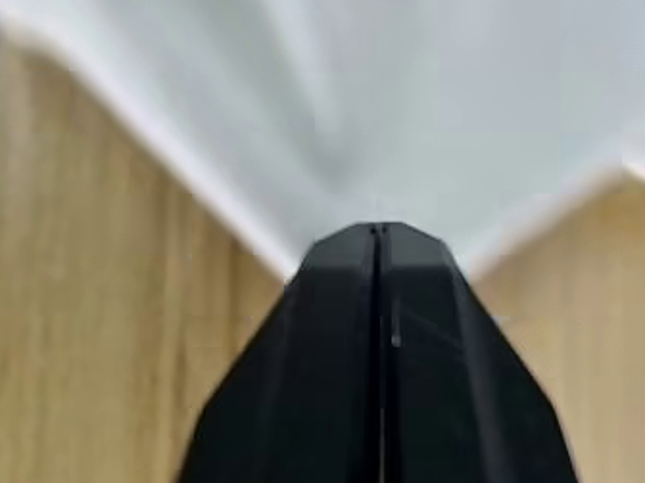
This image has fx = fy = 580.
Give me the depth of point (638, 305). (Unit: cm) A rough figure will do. 15
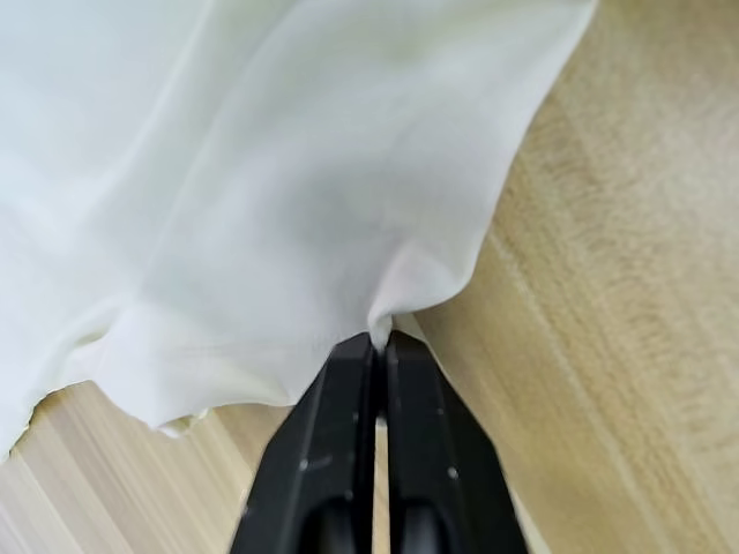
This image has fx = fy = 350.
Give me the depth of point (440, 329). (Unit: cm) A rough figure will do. 9
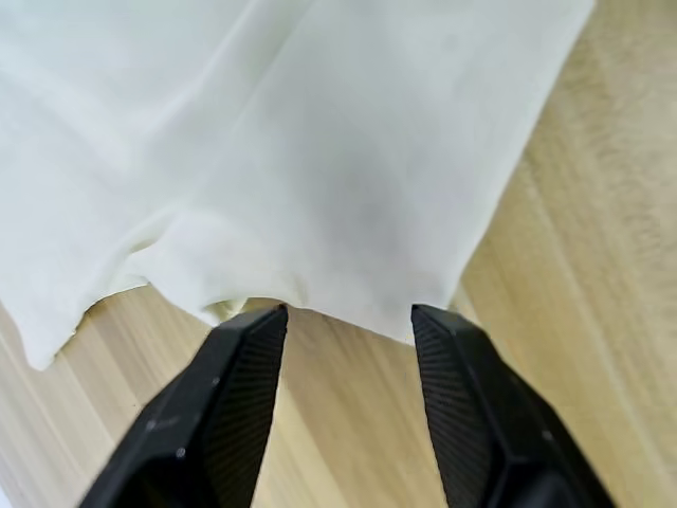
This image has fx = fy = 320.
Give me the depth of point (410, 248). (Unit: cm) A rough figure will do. 10
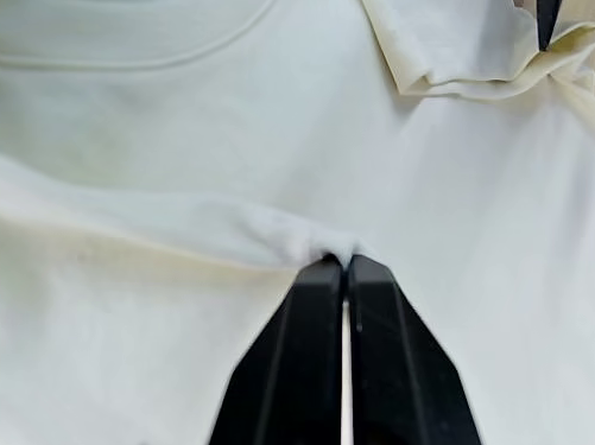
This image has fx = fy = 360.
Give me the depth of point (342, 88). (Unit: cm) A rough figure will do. 15
